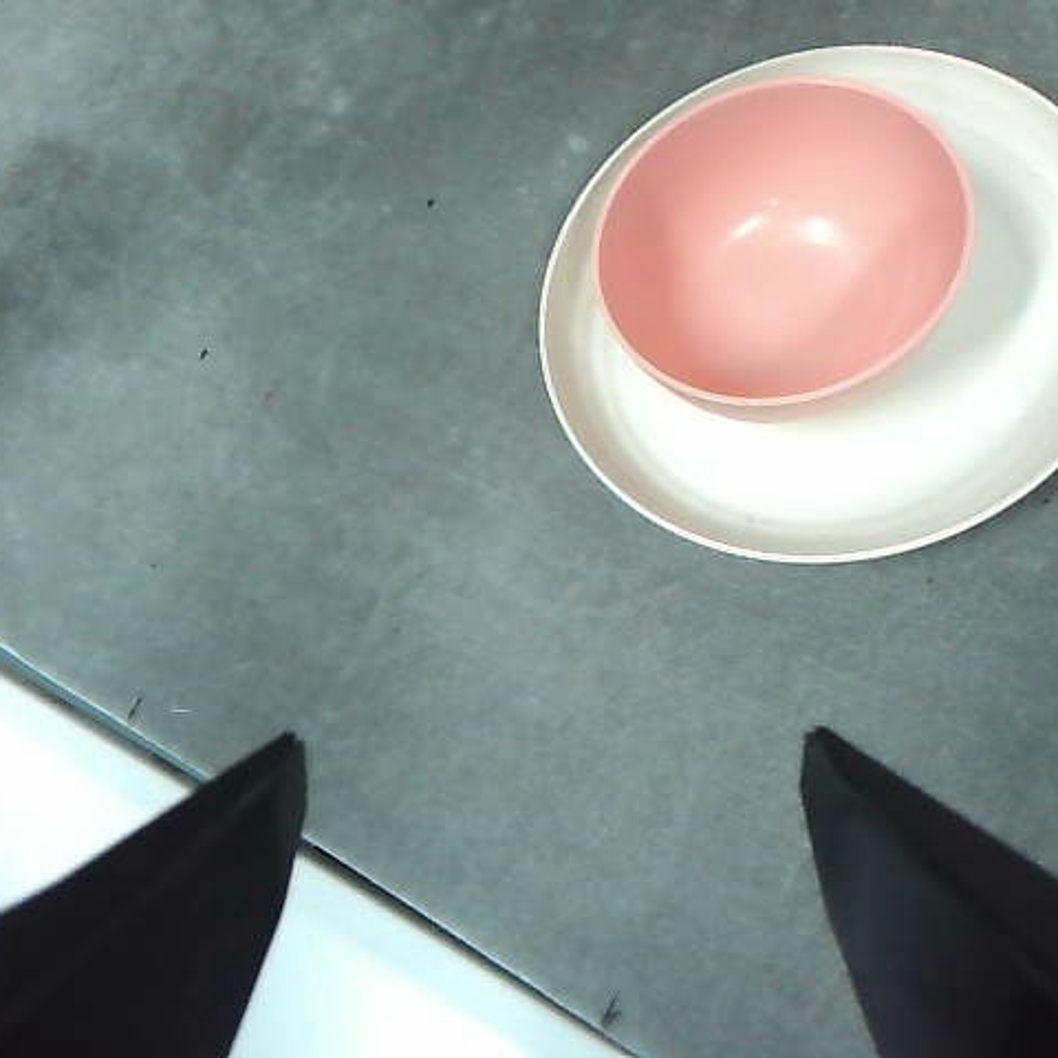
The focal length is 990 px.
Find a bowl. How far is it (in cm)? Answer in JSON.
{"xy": [785, 232], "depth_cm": 39.3}
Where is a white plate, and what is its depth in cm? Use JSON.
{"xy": [882, 468], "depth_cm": 35.0}
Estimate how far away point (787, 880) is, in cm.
31.9
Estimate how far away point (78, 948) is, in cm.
7.7
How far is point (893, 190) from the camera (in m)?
0.354
